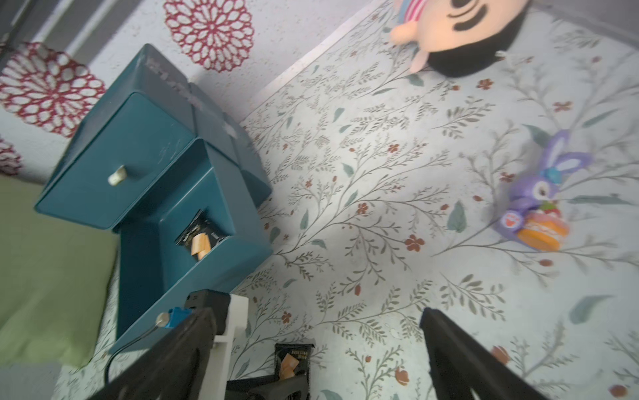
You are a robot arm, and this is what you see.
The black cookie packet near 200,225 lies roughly 10.5 in from the fingertips.
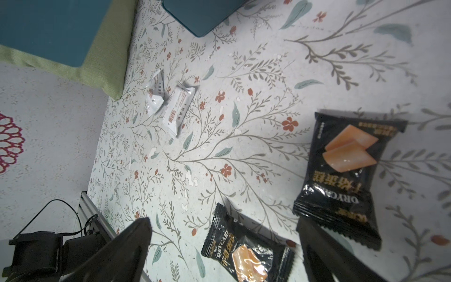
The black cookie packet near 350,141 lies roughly 4.1 in from the fingertips.
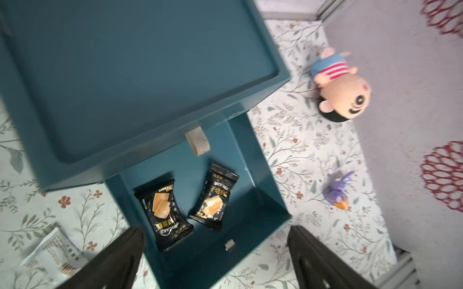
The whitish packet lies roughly 11.2 in from the fingertips.
